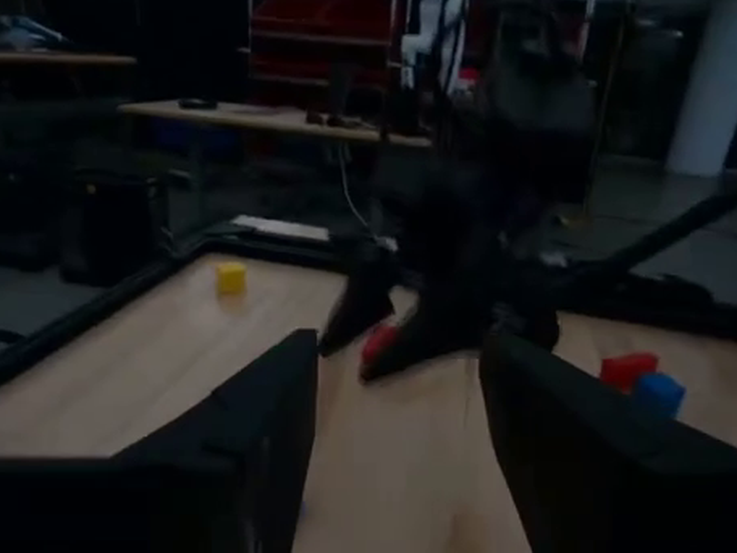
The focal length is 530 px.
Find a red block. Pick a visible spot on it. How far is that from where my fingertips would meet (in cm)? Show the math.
Where the fingertips would meet: at (406, 358), depth: about 11.0 cm
Red block: at (624, 367), depth: about 51.1 cm
Ahead = object depth - fingertip depth = 51.1 - 11.0 = 40.1 cm
Right of the fingertips: about 25.2 cm
Down from the fingertips: about 8.0 cm
Total distance = sqrt(ahead^2 + right^2 + down^2) = sqrt(40.1^2 + 25.2^2 + 8.0^2) = 48.0 cm
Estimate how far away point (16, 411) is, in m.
0.418
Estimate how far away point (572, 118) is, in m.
0.311
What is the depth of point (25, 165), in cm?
250.4
